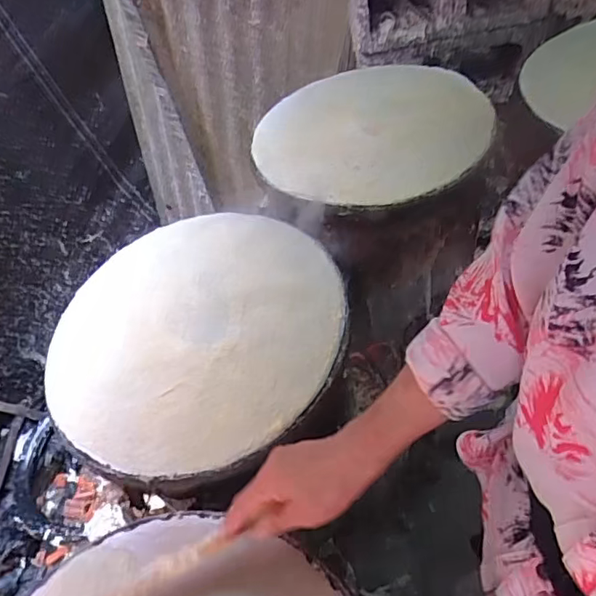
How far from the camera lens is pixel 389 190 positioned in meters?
0.761

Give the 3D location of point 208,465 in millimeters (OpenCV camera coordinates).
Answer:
(-94, 176, 562)

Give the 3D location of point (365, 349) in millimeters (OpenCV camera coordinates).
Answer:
(130, 98, 1026)

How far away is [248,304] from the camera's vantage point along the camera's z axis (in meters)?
0.665

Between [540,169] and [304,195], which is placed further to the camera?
[304,195]

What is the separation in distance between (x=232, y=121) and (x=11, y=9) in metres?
0.525

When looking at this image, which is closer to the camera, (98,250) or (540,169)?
(540,169)

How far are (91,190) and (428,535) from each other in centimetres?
126.2

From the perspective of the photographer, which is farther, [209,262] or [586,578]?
[209,262]

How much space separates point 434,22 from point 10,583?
1.675 metres

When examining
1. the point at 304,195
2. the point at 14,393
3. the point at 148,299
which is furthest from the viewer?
the point at 14,393

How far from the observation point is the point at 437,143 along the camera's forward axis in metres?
0.798

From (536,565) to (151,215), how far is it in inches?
61.07

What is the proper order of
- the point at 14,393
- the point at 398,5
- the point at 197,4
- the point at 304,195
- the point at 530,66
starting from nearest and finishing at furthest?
the point at 304,195 < the point at 530,66 < the point at 197,4 < the point at 398,5 < the point at 14,393

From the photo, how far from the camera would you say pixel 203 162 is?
1.375m

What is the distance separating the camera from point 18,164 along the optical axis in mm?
1330

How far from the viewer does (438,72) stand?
98.1cm

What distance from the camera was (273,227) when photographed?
0.742m

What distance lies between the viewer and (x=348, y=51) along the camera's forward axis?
1460mm

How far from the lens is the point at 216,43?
44.29 inches

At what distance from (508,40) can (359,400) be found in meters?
0.870

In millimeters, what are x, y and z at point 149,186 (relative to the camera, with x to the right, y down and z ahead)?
(-456, -342, 1643)

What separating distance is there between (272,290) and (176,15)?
2.378 feet
